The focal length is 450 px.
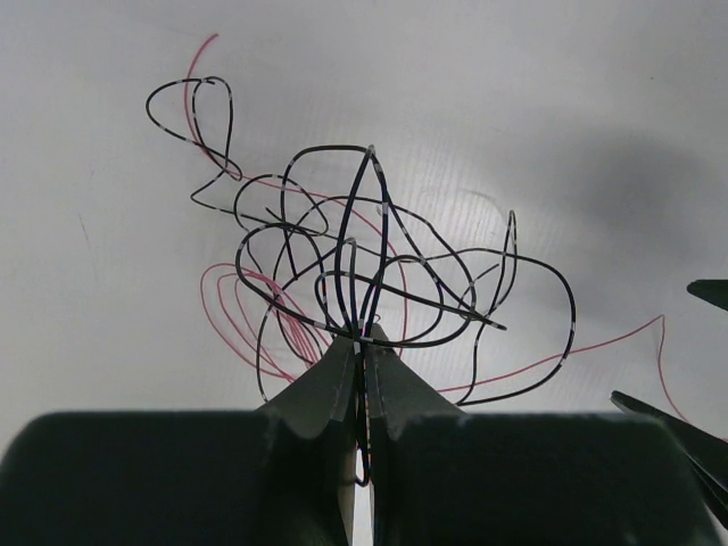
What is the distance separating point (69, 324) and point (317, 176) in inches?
7.50

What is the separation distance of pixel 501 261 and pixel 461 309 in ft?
0.135

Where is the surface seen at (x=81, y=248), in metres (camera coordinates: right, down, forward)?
(-0.179, -0.020, 0.277)

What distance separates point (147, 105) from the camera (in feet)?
0.838

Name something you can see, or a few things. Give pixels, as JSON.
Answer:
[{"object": "tangled cables", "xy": [355, 253]}]

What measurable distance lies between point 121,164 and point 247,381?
159 mm

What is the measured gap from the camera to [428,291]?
0.961 feet

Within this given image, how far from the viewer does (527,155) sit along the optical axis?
271 millimetres

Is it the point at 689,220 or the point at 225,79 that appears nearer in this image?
the point at 225,79

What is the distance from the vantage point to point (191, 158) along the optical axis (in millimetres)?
264

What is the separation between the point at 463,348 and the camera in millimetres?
306

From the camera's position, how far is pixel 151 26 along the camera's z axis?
24.4 cm

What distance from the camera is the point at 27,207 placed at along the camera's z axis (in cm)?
26.9

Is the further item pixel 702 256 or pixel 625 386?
pixel 625 386

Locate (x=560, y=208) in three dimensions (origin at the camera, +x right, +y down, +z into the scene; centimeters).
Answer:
(12.2, -4.5, 28.1)

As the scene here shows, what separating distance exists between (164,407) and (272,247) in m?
0.140

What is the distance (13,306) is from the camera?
11.26 inches
